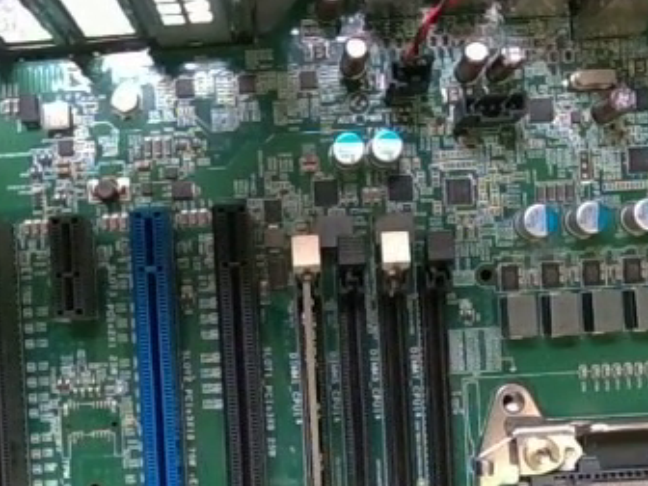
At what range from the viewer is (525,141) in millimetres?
200

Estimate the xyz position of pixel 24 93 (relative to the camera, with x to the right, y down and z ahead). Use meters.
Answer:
(-0.078, -0.039, 0.196)

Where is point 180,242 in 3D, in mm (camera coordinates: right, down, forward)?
(-37, 0, 194)

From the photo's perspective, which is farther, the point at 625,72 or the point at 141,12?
the point at 625,72

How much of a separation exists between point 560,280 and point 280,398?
3.02 inches

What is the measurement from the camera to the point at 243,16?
18.8 cm

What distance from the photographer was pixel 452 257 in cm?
17.8

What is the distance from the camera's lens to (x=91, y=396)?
0.189 m

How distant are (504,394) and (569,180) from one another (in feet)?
0.186

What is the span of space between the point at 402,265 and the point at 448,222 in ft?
0.083

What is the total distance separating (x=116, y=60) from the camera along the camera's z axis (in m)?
0.199

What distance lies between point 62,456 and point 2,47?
0.105 m

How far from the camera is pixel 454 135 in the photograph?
0.654 feet

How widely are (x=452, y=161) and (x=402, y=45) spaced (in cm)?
3.2

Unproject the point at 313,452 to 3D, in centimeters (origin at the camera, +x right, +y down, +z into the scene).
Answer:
(-0.3, 5.2, 18.6)

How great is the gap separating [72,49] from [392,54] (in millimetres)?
82

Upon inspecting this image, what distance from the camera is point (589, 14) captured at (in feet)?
0.634

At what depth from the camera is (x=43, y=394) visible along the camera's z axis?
18.9 centimetres

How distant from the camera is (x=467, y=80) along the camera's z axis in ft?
0.652
